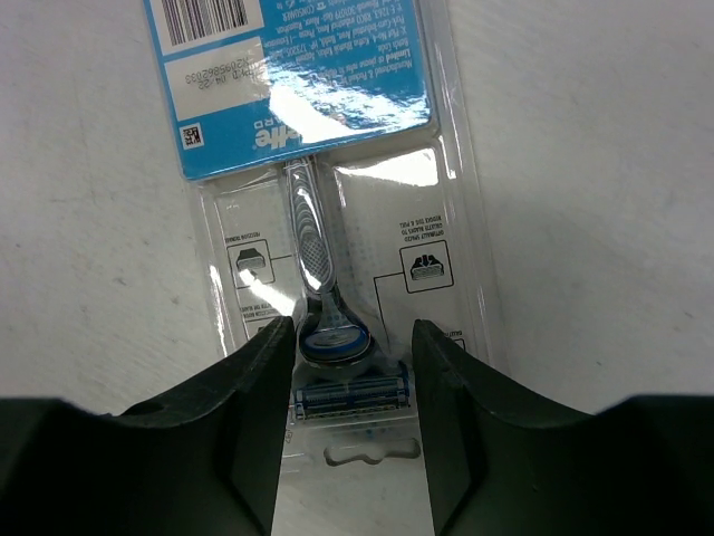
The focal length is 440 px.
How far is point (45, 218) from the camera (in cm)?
17.3
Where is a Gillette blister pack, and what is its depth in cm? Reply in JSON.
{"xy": [318, 116], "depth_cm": 12.7}
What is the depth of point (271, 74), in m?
0.128
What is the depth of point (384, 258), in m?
0.157
